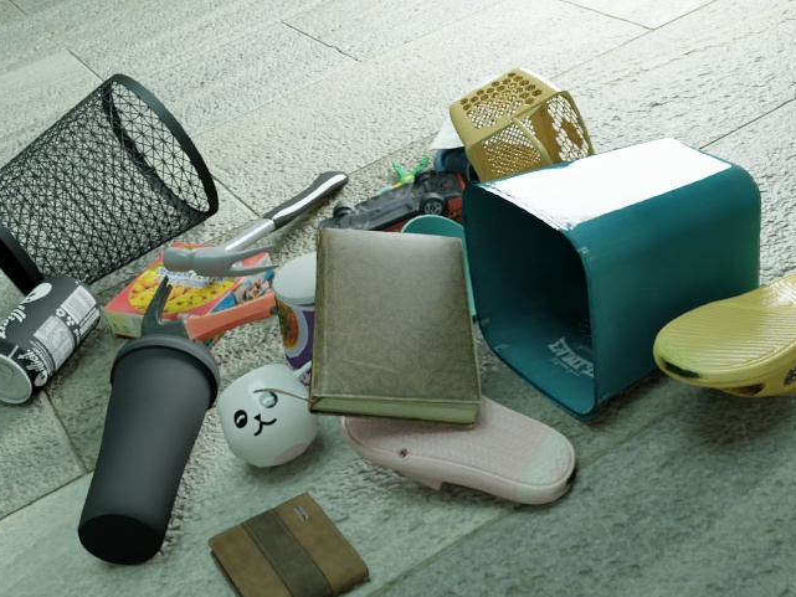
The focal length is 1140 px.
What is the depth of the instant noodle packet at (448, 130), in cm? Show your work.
Opposite edges: (489, 76), (444, 150)
Physical size parallel to the image plane ≈ 11.0 cm
Apparent size = √((489 - 444)² + (150 - 76)²) = 87 px
Distance from the camera = focal length · physical size / apparent size = 1140 · 11.0 / 87 = 144.1 cm
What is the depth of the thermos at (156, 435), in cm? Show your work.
Opposite edges: (178, 336), (103, 561)
Physical size parallel to the image plane ≈ 22.0 cm
Apparent size = √((178 - 103)² + (561 - 336)²) = 237 px
Distance from the camera = focal length · physical size / apparent size = 1140 · 22.0 / 237 = 105.8 cm
